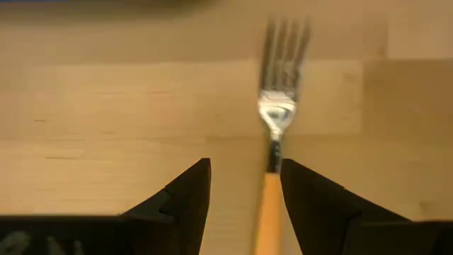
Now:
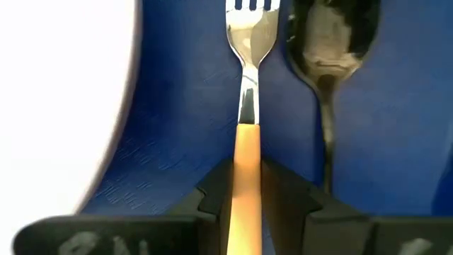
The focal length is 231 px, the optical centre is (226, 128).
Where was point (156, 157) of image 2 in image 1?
out of view
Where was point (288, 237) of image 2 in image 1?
on the gripper
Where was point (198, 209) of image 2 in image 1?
on the gripper
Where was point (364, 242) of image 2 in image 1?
on the gripper
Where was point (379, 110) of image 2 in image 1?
out of view
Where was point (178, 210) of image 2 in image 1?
on the gripper
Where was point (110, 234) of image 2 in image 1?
on the gripper
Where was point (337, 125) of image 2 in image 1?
out of view
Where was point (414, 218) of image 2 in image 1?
on the gripper
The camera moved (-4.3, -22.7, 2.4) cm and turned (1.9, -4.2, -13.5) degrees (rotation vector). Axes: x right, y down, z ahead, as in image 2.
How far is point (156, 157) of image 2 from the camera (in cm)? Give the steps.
In image 1: out of view, so can't triangulate
Depth by eye ≈ 11.4 cm
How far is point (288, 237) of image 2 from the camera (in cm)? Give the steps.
In image 1: it moves with the camera, so can't triangulate
Depth by eye ≈ 7.4 cm
